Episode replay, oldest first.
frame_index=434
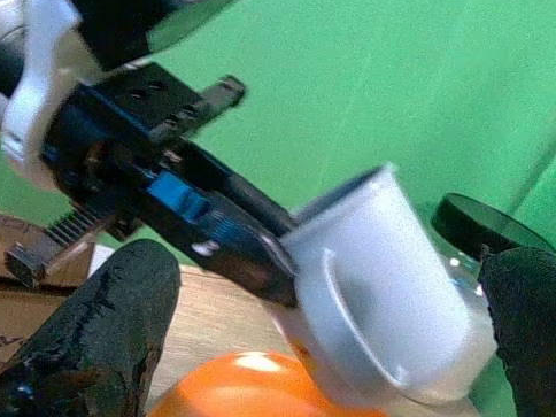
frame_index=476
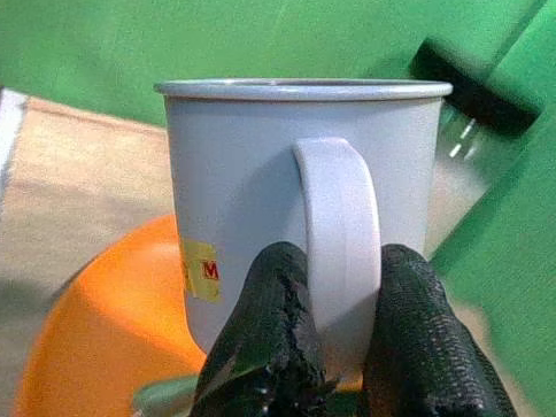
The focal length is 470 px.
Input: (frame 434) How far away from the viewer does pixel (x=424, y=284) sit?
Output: That's 16.4 cm.
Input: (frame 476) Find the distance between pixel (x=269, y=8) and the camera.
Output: Looks like 32.1 cm.
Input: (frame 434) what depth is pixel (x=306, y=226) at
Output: Around 16.1 cm.
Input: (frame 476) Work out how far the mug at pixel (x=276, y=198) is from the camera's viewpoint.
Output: About 10.6 cm from the camera.
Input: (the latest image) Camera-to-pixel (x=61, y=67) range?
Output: I'd say 31.9 cm.
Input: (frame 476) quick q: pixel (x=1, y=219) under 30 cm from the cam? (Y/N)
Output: Y
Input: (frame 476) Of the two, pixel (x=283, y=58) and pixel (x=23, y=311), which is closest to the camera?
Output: Going with pixel (x=23, y=311).
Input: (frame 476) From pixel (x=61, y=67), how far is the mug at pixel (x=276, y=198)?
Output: That's roughly 27.3 cm.
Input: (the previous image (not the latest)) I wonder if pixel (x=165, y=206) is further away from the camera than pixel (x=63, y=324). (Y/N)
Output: Y
